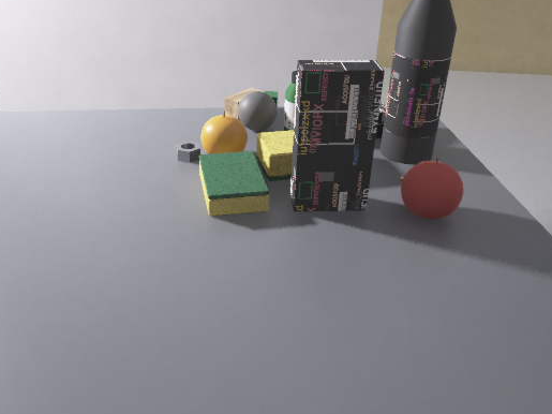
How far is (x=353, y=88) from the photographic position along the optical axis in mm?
626

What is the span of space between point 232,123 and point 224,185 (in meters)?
0.128

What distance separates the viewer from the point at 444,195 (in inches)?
25.88

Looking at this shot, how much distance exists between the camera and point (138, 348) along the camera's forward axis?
1.635 ft

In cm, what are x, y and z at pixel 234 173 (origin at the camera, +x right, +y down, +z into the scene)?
(-5.3, -4.3, 72.1)

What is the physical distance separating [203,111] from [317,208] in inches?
14.32

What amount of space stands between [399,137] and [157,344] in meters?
0.468

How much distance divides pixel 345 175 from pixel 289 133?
155mm

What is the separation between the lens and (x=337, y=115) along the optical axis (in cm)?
64.1

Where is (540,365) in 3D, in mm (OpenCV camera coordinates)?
(228, 136, 498)

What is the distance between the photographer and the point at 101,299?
55.1 centimetres

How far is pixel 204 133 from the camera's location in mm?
792

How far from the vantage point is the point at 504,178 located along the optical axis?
8.825 ft

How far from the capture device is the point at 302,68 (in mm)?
617

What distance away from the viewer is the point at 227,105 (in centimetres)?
92.0

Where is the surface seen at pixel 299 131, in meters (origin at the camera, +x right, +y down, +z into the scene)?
(0.026, -0.085, 0.646)

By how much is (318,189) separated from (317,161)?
0.123 ft
